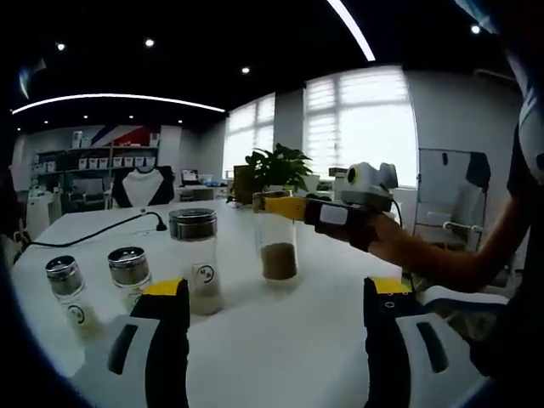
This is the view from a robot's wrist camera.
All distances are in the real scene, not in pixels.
the spot at x=285, y=255 ↔ the spot at x=266, y=178 distance	0.79 m.
camera proximity the spot at x=320, y=138 vs the spot at x=127, y=159	The spot at x=320, y=138.
the spot at x=338, y=116 distance from lens	2.29 m.
the spot at x=285, y=255 distance from lens	0.22 m.
